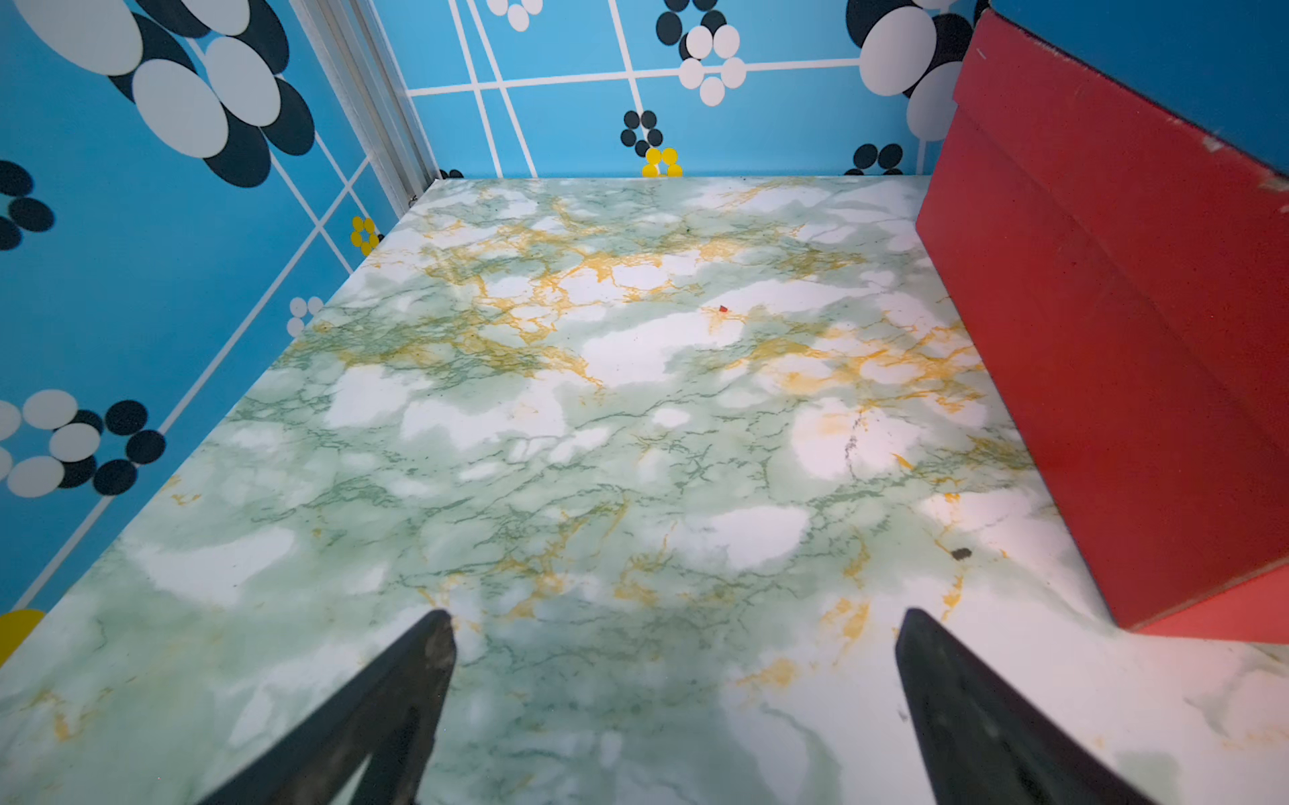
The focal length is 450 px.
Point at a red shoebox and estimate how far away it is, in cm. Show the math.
Location: (1103, 227)
Endpoints: (1103, 75), (1103, 594)
Size in pixels = 594 − 75 = 519 px
Actual size ≈ 17.4 cm
Distance from the camera = focal length × actual size / size in pixels = 450 × 17.4 / 519 = 15.1 cm
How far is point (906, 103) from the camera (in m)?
0.379
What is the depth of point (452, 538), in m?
0.186
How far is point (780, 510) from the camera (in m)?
0.187
